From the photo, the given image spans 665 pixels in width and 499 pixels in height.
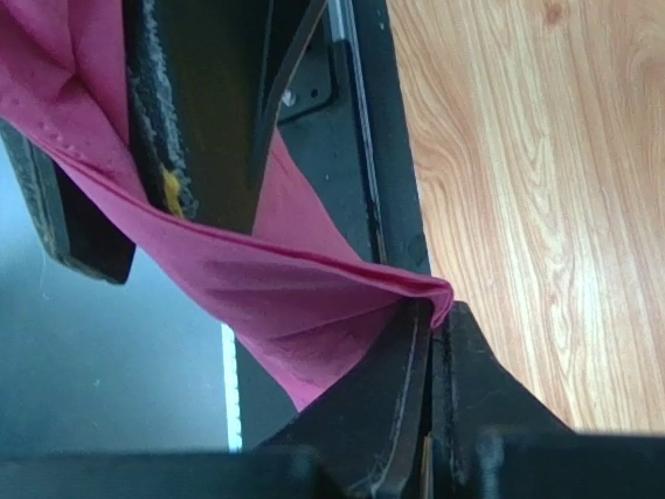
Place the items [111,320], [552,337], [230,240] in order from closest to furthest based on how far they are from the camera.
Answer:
[230,240] → [552,337] → [111,320]

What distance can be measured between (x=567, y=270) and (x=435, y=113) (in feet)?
0.482

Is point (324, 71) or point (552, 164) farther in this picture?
point (324, 71)

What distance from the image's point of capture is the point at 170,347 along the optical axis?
58.5 cm

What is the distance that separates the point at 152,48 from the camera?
9.5 cm

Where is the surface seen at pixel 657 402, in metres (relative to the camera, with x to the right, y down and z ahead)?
(0.172, 0.081, 0.382)

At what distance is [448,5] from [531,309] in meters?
0.227

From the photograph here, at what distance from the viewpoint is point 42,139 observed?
3.90 inches

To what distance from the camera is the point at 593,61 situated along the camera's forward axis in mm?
447

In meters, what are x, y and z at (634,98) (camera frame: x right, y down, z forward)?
(0.179, -0.090, 0.427)

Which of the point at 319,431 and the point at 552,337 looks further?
the point at 552,337

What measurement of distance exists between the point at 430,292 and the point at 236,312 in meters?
0.032

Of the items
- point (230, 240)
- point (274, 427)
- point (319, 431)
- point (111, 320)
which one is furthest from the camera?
point (111, 320)

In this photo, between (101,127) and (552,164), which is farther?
(552,164)

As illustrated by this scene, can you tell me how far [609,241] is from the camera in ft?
1.365

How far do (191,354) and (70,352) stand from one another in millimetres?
134

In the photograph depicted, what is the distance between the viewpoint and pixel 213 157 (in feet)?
0.353

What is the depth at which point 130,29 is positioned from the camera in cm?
9.5

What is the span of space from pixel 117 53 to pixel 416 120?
0.429 metres

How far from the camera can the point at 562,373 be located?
16.34 inches

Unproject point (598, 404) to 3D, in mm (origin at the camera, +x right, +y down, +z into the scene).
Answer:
(146, 85, 399)

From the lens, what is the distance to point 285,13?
122 mm
